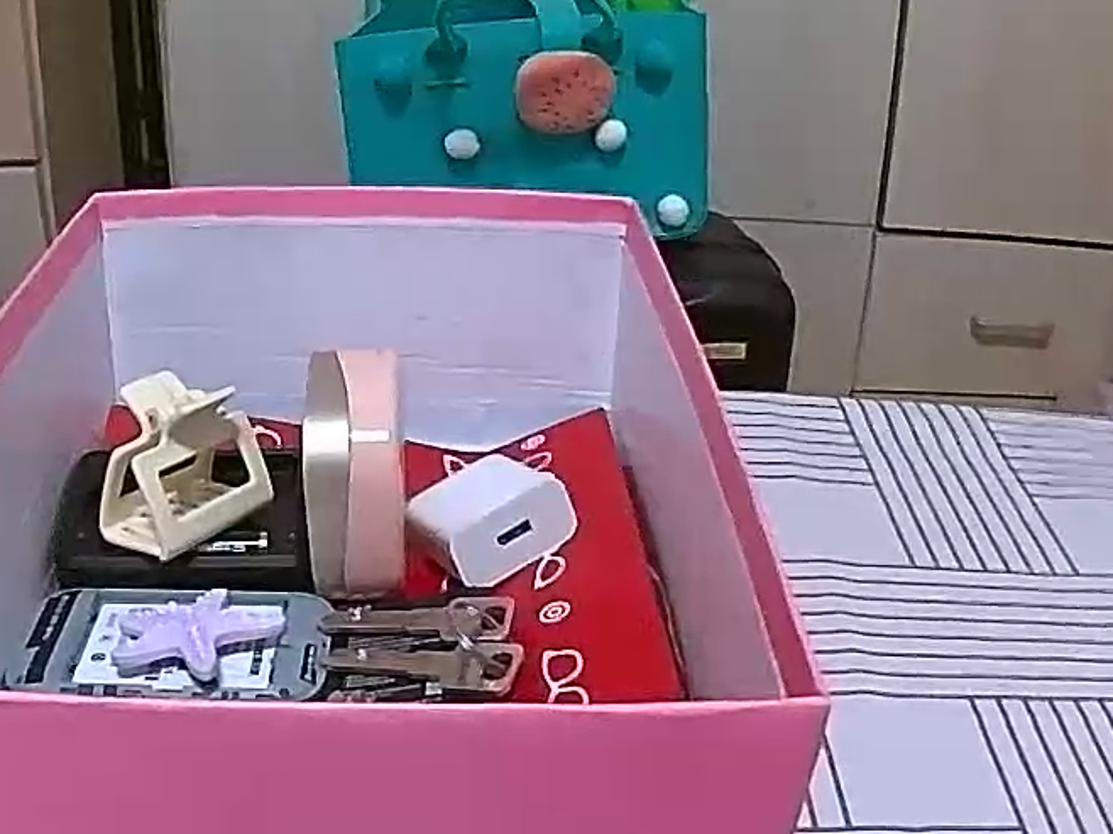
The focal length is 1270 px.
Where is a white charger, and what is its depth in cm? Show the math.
Position in the image: (493, 520)
Edges: (431, 549), (563, 483)
Apparent span = √((563 − 431)² + (549 − 483)²) = 148 px
Actual span ≈ 4.8 cm
Depth = focal length × actual span ÷ apparent span = 1270 × 4.8 ÷ 148 = 41.2 cm
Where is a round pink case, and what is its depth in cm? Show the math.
Position in the image: (350, 474)
Edges: (354, 351), (354, 599)
Apparent span = 599 − 351 = 248 px
Actual span ≈ 8.0 cm
Depth = focal length × actual span ÷ apparent span = 1270 × 8.0 ÷ 248 = 41.0 cm
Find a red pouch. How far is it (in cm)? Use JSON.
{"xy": [594, 565], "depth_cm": 40.0}
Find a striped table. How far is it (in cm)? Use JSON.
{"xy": [1102, 635], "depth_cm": 42.9}
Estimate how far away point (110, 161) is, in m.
1.39
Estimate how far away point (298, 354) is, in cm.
48.5
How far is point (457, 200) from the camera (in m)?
0.45
